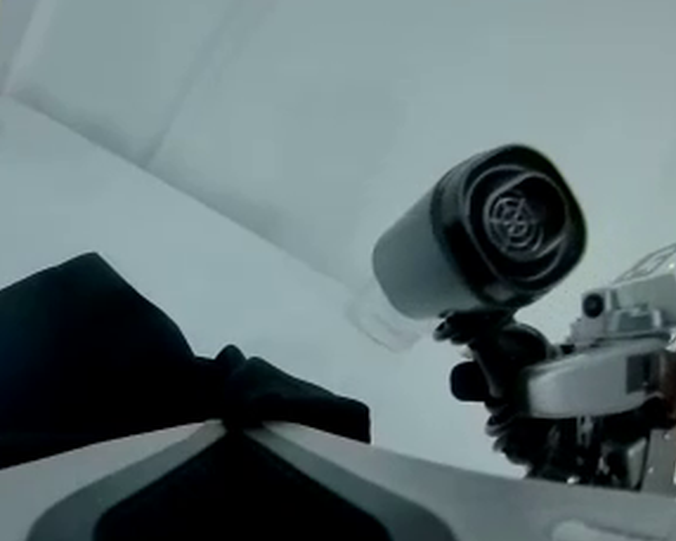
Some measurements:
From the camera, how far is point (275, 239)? Roughly 67.3cm
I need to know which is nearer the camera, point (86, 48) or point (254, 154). Point (86, 48)
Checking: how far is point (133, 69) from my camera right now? Roughly 41.8cm
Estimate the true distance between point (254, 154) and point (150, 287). Roughly 32.5cm
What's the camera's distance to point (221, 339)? Roughly 34.9cm
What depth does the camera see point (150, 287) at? Roughly 32.2cm
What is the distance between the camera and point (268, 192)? Roughly 61.0cm
